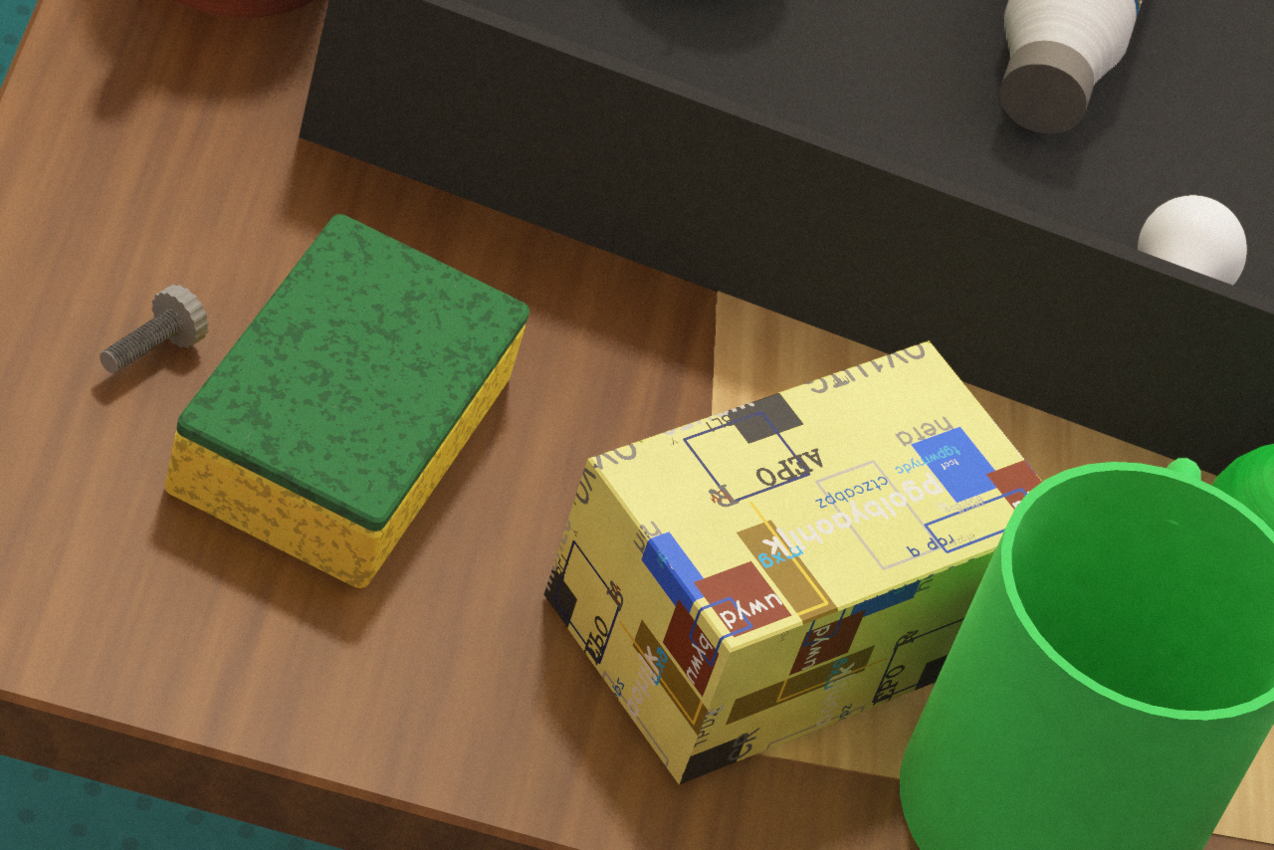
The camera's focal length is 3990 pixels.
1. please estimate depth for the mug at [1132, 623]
roughly 1179 millimeters
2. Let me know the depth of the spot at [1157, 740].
roughly 1082 millimeters
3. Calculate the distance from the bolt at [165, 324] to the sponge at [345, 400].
roughly 69 millimeters
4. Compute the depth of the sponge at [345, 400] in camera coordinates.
roughly 1183 millimeters
